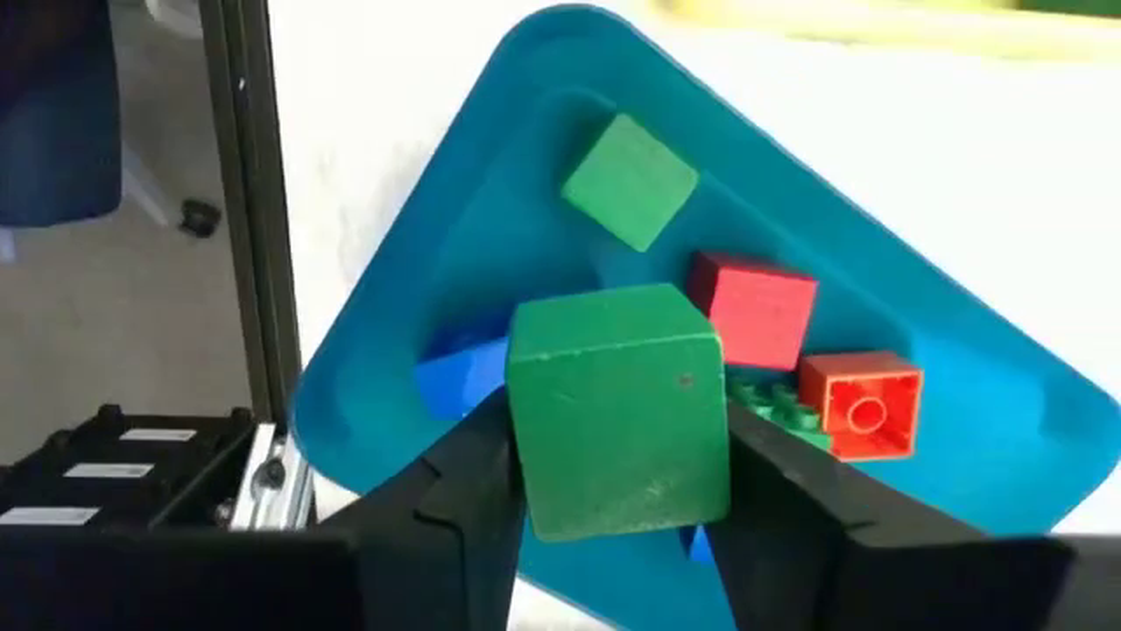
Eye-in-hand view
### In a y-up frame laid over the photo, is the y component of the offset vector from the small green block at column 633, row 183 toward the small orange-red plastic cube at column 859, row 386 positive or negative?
negative

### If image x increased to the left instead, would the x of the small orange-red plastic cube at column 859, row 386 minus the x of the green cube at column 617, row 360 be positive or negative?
negative

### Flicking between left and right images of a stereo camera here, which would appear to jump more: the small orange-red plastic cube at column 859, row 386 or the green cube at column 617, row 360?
the green cube

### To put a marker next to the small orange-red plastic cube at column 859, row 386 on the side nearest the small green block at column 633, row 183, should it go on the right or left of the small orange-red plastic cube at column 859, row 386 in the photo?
left

